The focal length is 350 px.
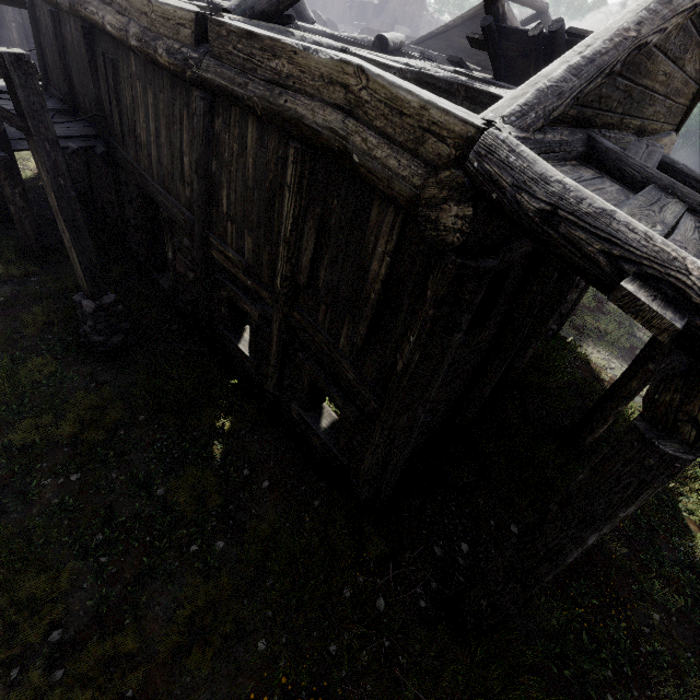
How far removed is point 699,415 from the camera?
7.88 feet

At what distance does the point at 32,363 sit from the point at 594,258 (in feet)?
28.6

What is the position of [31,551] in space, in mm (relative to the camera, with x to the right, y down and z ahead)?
(-4128, 2613, 4531)

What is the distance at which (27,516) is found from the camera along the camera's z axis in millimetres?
4727

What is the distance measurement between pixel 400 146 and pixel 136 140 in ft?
22.9

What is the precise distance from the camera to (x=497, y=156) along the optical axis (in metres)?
2.54

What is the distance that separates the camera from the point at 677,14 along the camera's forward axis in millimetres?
3191

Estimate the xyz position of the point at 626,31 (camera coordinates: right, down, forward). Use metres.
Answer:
(2.40, -2.77, 3.04)

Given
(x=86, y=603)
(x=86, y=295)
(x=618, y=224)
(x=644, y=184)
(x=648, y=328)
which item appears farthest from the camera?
(x=86, y=295)

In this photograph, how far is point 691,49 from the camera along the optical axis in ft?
14.8

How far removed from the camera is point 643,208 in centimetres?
307

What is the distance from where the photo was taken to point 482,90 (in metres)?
4.55

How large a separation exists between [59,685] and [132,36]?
9132 mm

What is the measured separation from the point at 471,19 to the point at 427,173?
20.1 metres

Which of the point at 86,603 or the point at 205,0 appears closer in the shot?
the point at 86,603

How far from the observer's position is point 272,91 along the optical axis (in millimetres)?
4031

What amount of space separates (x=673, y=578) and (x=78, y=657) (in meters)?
8.66

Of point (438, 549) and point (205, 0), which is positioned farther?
point (205, 0)

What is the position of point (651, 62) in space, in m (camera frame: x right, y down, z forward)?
(3.34, -3.18, 3.88)

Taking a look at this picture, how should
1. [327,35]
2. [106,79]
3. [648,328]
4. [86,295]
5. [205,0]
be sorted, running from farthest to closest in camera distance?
[327,35] → [205,0] → [106,79] → [86,295] → [648,328]

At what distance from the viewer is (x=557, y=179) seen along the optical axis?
7.97 ft

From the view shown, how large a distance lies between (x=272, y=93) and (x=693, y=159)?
162 ft

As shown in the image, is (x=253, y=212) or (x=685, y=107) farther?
(x=685, y=107)
